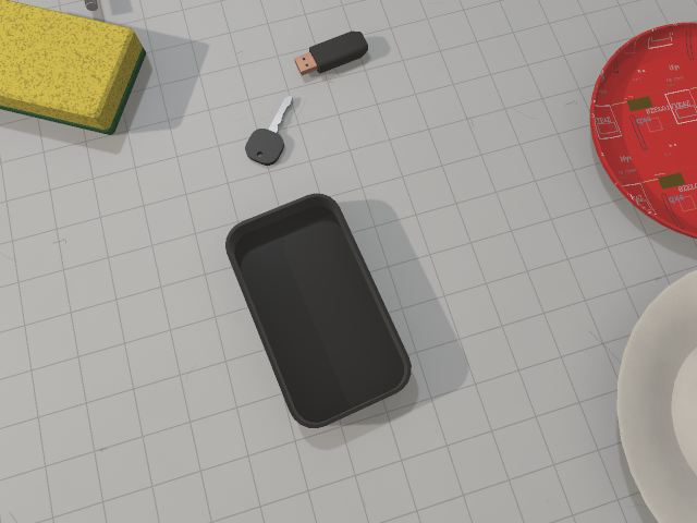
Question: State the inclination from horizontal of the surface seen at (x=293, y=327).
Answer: About 0 deg

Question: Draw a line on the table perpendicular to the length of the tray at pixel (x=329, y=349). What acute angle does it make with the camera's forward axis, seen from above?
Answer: About 66 deg

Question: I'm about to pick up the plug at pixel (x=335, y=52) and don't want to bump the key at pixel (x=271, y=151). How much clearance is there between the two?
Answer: About 1.8 cm

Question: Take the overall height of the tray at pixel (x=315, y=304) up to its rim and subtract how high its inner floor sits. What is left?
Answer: About 1.6 cm

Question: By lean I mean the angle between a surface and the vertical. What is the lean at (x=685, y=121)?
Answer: About 90 deg

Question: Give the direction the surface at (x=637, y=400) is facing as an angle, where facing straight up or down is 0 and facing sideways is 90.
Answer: About 24 deg

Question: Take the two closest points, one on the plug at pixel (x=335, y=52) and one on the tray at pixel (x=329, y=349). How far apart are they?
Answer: About 9.3 cm

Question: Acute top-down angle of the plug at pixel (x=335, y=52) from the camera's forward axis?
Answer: About 62 deg

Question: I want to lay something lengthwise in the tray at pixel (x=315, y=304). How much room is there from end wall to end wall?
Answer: About 12.4 cm

